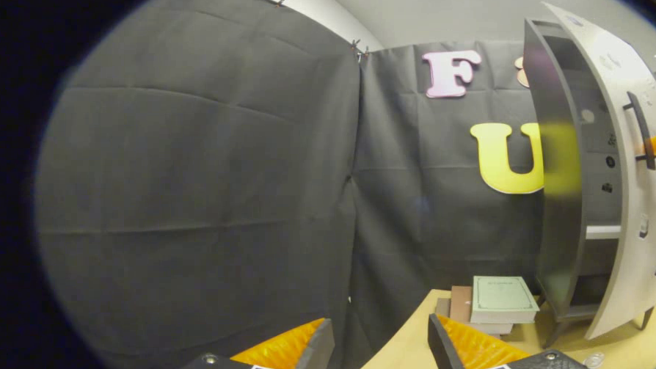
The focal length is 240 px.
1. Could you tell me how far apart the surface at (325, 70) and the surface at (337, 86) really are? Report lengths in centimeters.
11.3
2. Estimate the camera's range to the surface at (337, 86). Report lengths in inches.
40.9
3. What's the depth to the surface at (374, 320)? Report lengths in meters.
0.945
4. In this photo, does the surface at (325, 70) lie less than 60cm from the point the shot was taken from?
no
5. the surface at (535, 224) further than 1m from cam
no
